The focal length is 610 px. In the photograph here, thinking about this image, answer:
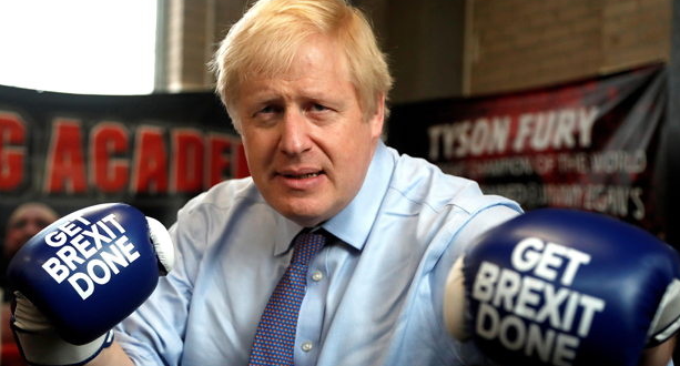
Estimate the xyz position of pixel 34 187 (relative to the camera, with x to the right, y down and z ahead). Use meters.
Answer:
(-1.23, 0.02, 2.46)

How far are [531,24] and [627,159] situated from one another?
1630mm

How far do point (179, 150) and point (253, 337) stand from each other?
5.98 feet

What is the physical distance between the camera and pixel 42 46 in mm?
3538

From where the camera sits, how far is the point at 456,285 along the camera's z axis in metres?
0.86

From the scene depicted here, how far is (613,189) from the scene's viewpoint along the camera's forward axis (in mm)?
2526

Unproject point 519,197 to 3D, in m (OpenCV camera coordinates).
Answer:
(0.86, 0.07, 2.92)

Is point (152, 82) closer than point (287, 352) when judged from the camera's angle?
No

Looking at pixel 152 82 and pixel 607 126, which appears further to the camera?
pixel 152 82

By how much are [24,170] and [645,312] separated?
2375 mm

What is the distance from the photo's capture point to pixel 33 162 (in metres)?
2.47

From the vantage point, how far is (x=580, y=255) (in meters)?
0.73

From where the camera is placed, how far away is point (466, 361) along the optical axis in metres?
1.03

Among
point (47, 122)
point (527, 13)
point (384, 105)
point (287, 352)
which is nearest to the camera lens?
point (287, 352)

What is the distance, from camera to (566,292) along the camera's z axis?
0.70 meters

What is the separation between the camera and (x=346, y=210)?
1.24m

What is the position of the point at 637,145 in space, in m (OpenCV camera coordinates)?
(1.20, -0.15, 2.45)

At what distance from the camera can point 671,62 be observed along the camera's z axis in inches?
88.5

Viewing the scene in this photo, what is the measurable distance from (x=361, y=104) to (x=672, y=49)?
62.0 inches

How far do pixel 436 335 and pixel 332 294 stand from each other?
0.23 m

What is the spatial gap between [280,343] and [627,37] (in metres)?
2.78

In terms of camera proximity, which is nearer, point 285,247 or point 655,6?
point 285,247

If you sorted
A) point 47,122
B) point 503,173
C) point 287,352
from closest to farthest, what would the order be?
point 287,352
point 47,122
point 503,173
